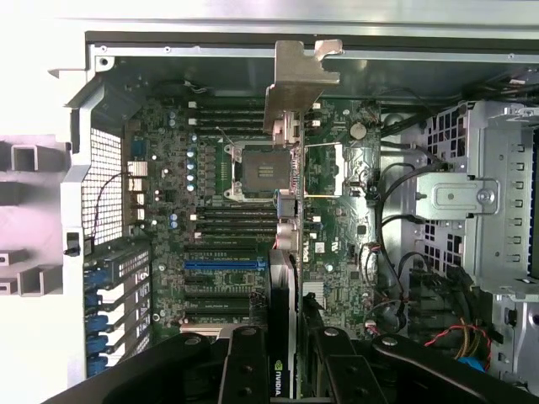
Edge to edge, the silver bracket at [446, 195] spans 4.8cm.
The actual length of the silver bracket at [446, 195] is close to 8.6cm.
For the silver bracket at [446, 195] versus the square CPU socket at [264, 168], closer to the camera is the silver bracket.
